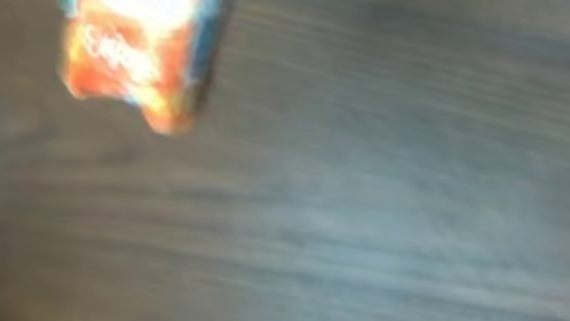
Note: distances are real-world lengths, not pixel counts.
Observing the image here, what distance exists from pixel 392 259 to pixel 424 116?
0.225 ft

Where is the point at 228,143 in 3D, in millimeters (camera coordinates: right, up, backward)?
(-25, 8, -273)

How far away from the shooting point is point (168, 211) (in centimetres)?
30.2

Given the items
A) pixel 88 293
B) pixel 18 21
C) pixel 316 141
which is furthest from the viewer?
pixel 88 293

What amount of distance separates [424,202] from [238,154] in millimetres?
83

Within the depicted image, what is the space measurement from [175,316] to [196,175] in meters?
0.091

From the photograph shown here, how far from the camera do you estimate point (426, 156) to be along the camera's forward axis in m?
0.245

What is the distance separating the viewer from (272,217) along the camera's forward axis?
0.927ft

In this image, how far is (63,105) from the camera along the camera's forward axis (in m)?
0.295

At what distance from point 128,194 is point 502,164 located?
176 mm

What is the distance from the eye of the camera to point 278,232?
285mm

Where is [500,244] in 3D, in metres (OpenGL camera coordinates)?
(0.087, -0.034, -0.251)

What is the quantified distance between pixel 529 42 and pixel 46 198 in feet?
0.812

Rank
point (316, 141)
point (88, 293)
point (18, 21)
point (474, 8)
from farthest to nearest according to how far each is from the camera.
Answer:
point (88, 293)
point (18, 21)
point (316, 141)
point (474, 8)

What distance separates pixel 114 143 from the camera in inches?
11.59

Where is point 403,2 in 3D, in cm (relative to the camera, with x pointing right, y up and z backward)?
(4.3, 5.7, -22.2)

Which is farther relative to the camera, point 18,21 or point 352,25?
point 18,21

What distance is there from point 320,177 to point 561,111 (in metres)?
0.098

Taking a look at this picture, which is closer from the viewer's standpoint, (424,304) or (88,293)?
(424,304)

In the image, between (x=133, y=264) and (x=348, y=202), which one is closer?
(x=348, y=202)

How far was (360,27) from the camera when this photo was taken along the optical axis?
0.231 m

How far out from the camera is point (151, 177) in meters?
0.296

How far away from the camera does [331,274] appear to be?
28.5 cm
